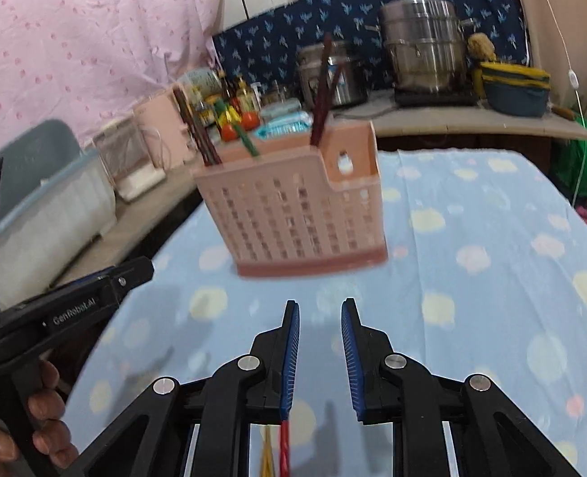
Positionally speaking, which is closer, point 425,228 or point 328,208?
point 328,208

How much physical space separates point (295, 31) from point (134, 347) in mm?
1293

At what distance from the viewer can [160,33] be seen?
0.846m

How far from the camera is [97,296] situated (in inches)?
4.83

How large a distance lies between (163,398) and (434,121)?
756 millimetres

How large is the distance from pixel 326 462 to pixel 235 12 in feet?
5.430

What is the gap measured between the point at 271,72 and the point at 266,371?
1.407 meters

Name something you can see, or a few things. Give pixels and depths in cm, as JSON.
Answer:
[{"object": "pink slotted utensil holder", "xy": [303, 217], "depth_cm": 27.2}, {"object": "small gold utensil", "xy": [266, 465], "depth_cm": 16.0}]

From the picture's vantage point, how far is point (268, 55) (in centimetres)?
112.6

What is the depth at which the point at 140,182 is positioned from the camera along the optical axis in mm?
667

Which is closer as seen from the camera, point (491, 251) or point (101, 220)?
point (491, 251)

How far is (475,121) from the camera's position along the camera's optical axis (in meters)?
0.567

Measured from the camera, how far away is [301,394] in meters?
0.205

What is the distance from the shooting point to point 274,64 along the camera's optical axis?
1157 millimetres

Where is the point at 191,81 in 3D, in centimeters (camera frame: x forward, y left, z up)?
(107.4, 48.5, 71.6)

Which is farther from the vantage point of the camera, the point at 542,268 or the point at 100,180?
the point at 100,180

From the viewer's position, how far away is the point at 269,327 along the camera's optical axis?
0.273 m

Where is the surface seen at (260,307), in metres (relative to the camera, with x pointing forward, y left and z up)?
(0.298, 0.036, -0.075)
